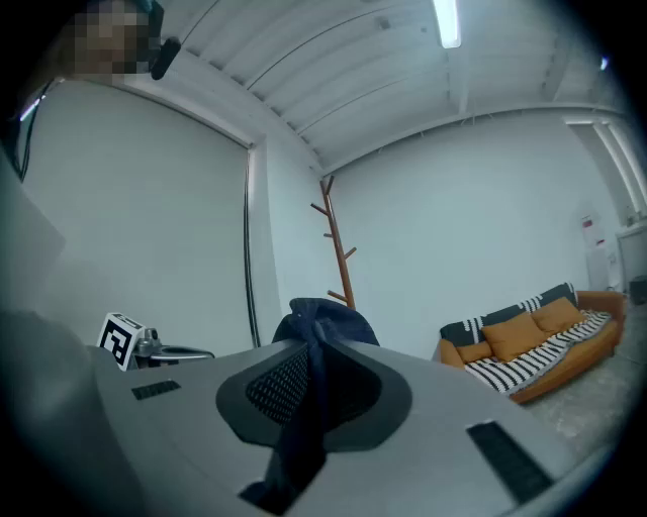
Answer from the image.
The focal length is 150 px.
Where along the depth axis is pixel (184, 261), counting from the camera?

Roughly 59.1 cm

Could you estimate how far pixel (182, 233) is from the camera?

Roughly 60.1 cm

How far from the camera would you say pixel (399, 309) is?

Roughly 127.7 cm

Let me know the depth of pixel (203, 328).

Roughly 59.0 cm

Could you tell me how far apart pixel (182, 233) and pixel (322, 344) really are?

Roughly 89.1 cm

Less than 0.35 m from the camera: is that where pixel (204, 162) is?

No

